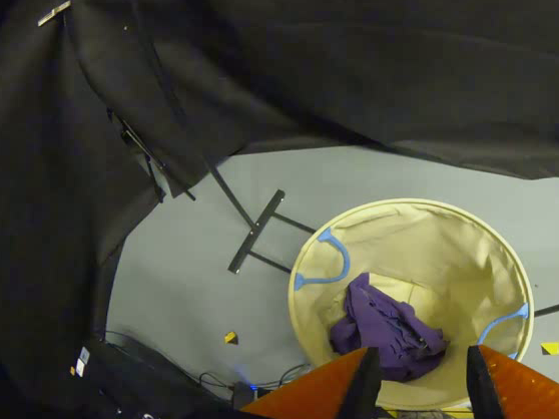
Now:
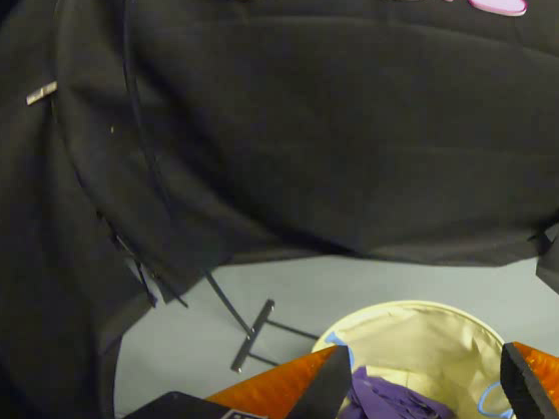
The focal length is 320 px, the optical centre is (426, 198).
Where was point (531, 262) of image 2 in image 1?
out of view
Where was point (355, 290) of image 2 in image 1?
[370, 185]
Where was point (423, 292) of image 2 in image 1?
[442, 193]
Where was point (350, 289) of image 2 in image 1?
[365, 184]
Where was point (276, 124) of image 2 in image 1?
[299, 4]
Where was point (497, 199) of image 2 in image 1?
[539, 109]
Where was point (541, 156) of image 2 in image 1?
out of view
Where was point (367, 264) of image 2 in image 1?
[388, 157]
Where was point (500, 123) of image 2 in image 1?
[555, 24]
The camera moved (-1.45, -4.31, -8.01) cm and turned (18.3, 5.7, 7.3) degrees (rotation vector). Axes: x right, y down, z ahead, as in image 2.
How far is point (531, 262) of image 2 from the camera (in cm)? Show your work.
Same point in image 1: out of view, so can't triangulate
Estimated depth: about 123.5 cm
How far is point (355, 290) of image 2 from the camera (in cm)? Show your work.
Same point in image 1: (370, 185)
Lens distortion: too large to triangulate
Estimated depth: about 105.2 cm
